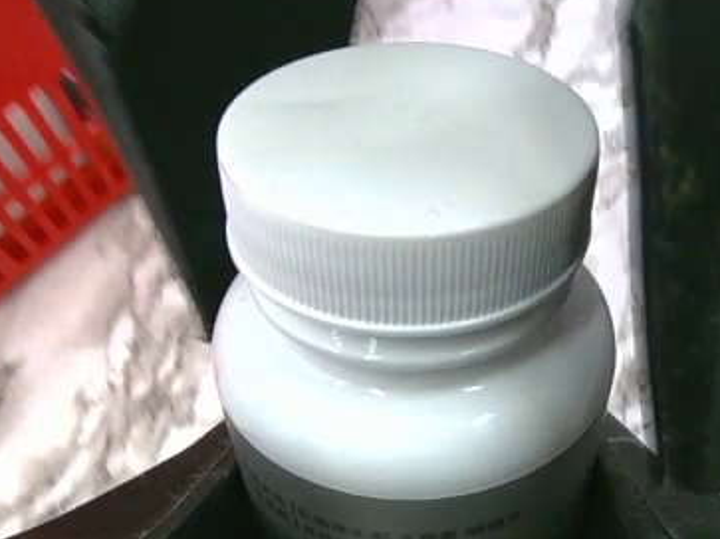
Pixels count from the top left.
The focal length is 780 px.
camera to the spot at pixel (270, 468) distance pls
[A] 15 centimetres
[B] 9 centimetres
[C] 5 centimetres
=> [B]
am i right that the spot at pixel (479, 333) is further from camera than the spot at pixel (76, 405)
[A] No
[B] Yes
=> [A]
depth of the spot at pixel (173, 472)
[A] 20 centimetres
[B] 3 centimetres
[C] 6 centimetres
[D] 11 centimetres
=> [D]
